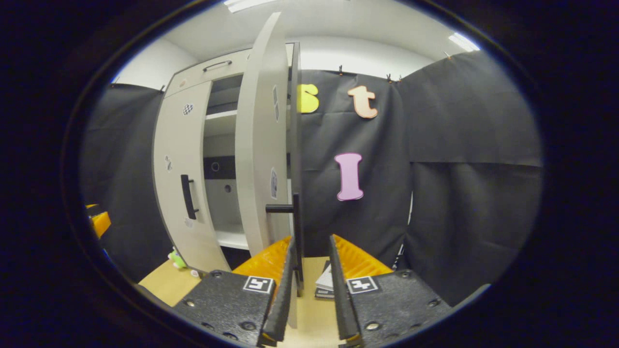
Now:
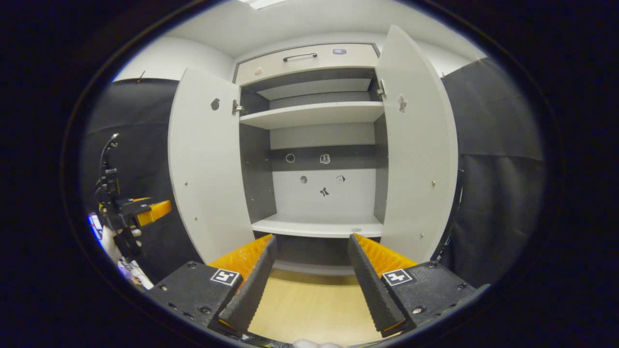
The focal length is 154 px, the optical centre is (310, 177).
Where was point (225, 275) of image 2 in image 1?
on the gripper
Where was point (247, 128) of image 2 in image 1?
hidden
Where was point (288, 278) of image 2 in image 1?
hidden
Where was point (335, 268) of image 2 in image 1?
hidden
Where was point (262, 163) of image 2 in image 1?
hidden
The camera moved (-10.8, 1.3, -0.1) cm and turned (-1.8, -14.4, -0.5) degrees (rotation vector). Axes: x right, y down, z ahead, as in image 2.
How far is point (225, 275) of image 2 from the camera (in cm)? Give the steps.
Match in image 1: it moves with the camera, so can't triangulate
Depth ≈ 6.0 cm
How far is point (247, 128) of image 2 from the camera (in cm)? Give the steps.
Match in image 1: hidden, so can't triangulate
Depth ≈ 31.9 cm
